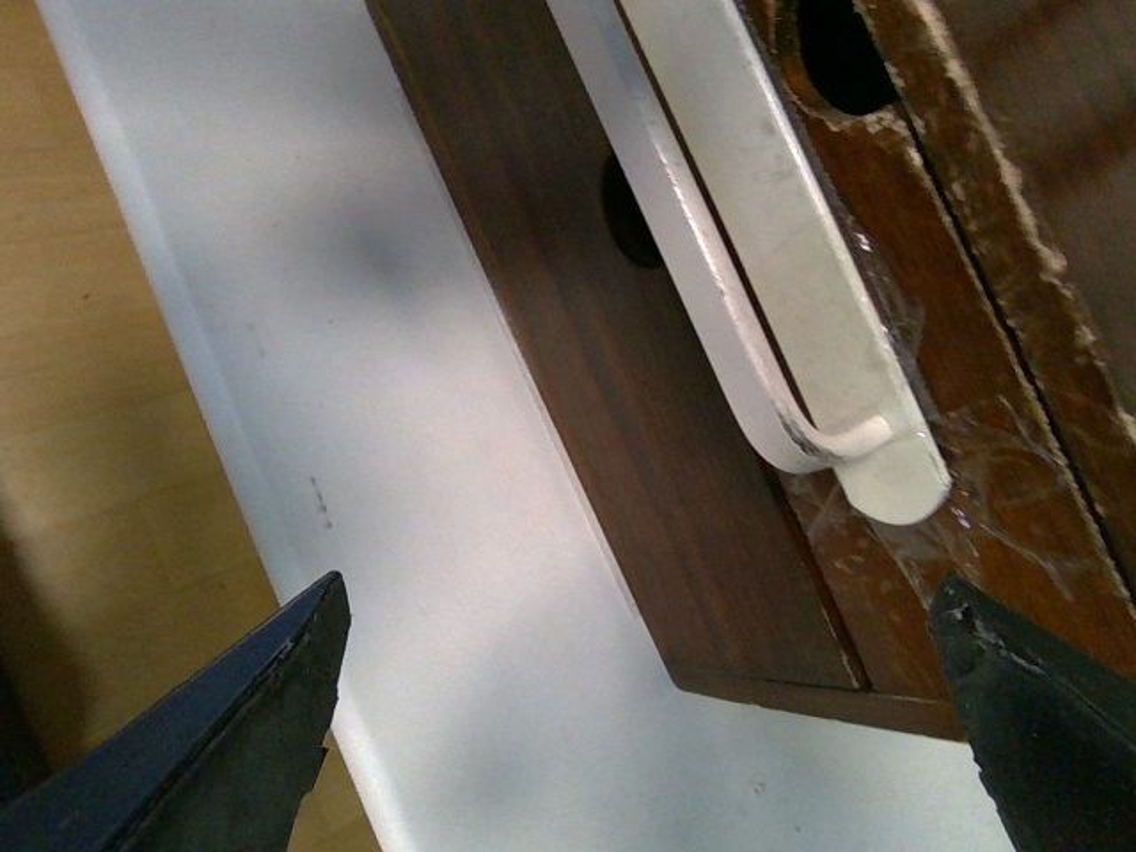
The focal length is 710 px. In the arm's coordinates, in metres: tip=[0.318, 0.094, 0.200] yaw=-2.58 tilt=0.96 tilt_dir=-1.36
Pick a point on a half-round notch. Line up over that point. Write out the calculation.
Half-round notch: at (838, 50)
Where the gripper would land: (347, 651)
Offset right in the image ≈ 0.057 m
Offset up in the image ≈ 0.127 m
Image right, in the arm's axes = (cos(yaw), sin(yaw)) = (cos(-2.58), sin(-2.58)) = (-0.846, -0.533)
Image up, in the arm's axes = (-sin(yaw), cos(yaw)) = (0.533, -0.846)
Move = offset right × image right + offset up × image up = 0.057 × (-0.846, -0.533) + 0.127 × (0.533, -0.846) = (0.019, -0.138) m
Target = tip + move = (0.318, 0.094) + (0.019, -0.138) = (0.337, -0.044) m
Distance to move = √(0.019² + (-0.138)²) = 0.139 m
Already lined up (within 0.02 m)? 0.139 ≥ 0.02, so no
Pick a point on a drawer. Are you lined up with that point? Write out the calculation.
Drawer: at (925, 247)
Where the gripper would land: (347, 651)
Offset right in the image ≈ 0.072 m
Offset up in the image ≈ 0.077 m
Image right, in the arm's axes = (cos(yaw), sin(yaw)) = (cos(-2.58), sin(-2.58)) = (-0.846, -0.533)
Image up, in the arm's axes = (-sin(yaw), cos(yaw)) = (0.533, -0.846)
Move = offset right × image right + offset up × image up = 0.072 × (-0.846, -0.533) + 0.077 × (0.533, -0.846) = (-0.020, -0.104) m
Target = tip + move = (0.318, 0.094) + (-0.020, -0.104) = (0.298, -0.010) m
Distance to move = √((-0.020)² + (-0.104)²) = 0.106 m
Lined up (within 0.02 m)? 0.106 ≥ 0.02, so no
